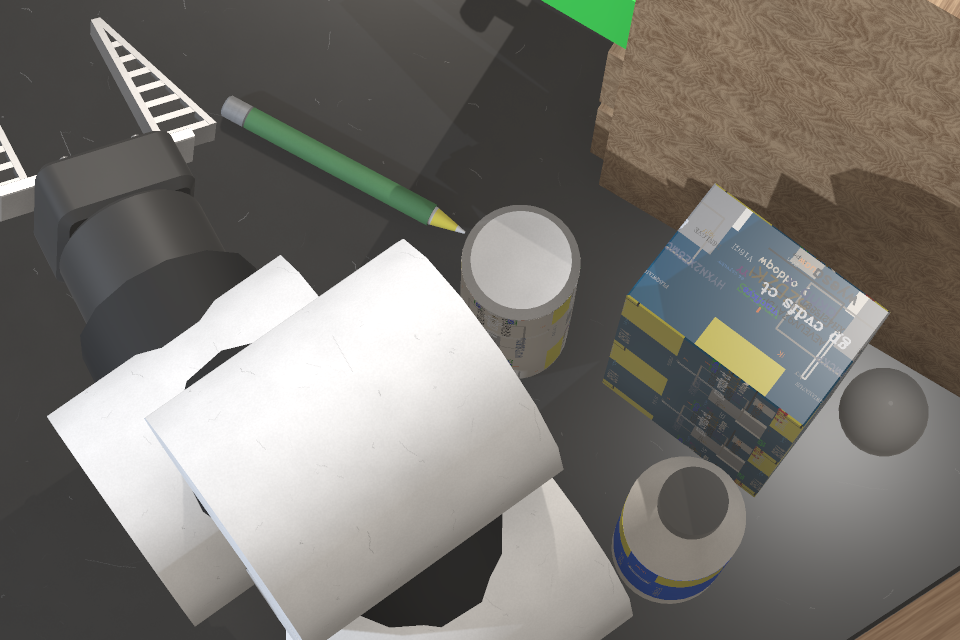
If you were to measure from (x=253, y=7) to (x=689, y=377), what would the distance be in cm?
32.5

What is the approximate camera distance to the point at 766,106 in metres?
1.08

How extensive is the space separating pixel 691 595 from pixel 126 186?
33.2 centimetres

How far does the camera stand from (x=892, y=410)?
124.8 centimetres

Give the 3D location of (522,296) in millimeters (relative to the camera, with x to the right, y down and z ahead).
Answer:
(19, -10, 1164)

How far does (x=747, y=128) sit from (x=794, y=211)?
76 millimetres

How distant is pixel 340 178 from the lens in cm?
130.8

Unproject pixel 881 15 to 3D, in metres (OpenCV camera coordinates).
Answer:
(0.142, -0.108, 0.934)

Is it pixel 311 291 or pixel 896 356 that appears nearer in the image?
pixel 311 291

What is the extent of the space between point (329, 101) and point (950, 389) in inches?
13.37

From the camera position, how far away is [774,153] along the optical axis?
44.39 inches

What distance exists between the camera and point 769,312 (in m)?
1.12

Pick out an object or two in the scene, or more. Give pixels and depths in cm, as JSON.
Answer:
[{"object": "box", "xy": [737, 339], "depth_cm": 111.3}, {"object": "bottle", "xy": [678, 529], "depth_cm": 113.5}]

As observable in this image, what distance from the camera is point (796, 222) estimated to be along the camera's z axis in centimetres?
119.4

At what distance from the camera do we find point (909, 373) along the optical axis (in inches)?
51.01

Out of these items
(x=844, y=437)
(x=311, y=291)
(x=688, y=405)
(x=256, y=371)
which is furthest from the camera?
(x=844, y=437)

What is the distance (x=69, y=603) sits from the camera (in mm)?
1265

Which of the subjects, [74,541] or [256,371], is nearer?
[256,371]
